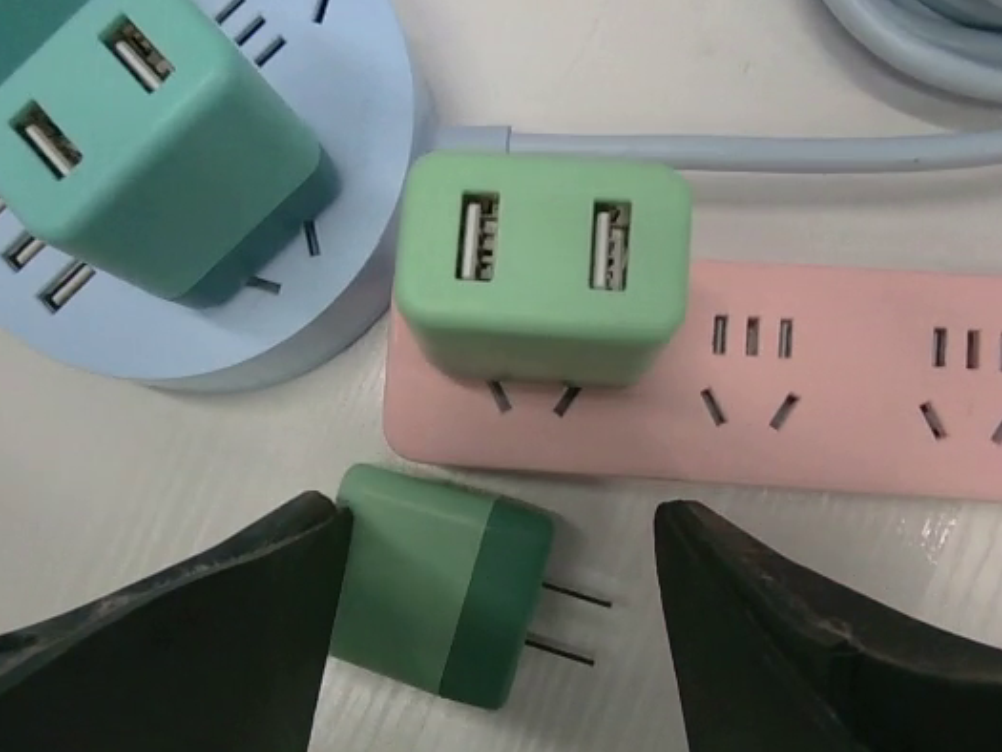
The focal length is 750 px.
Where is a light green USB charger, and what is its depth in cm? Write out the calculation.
Position in the image: (542, 273)
Endpoints: (397, 261), (688, 279)
Size in the image = √((688 − 397)² + (279 − 261)²) = 292 px
Real size ≈ 4.0 cm
Distance from the camera = focal length × real size / size in the image = 750 × 4.0 / 292 = 10.3 cm
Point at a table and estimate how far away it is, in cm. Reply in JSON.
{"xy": [21, 481], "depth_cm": 18.2}
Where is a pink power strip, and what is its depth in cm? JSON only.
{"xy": [861, 396], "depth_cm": 14.4}
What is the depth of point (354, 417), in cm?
17.7
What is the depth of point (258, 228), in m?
0.14
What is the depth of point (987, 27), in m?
0.15
